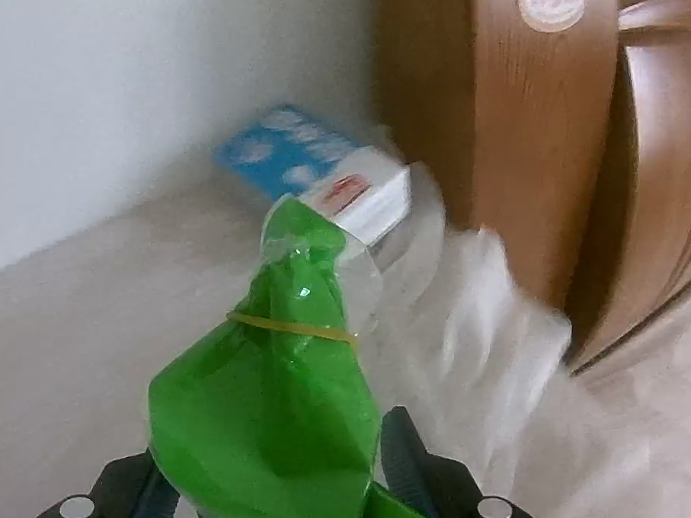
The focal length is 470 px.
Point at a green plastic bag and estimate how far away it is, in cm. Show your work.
Position in the image: (286, 426)
Endpoints: (153, 458), (373, 399)
Apparent size = √((373 - 153)² + (458 - 399)²) = 228 px
Real size ≈ 4.5 cm
Distance = focal length × real size / apparent size = 470 × 4.5 / 228 = 9.3 cm
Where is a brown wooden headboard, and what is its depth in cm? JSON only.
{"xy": [590, 91], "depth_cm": 21.9}
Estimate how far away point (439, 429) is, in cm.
20.1
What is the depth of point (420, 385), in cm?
21.5
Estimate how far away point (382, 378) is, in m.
0.224
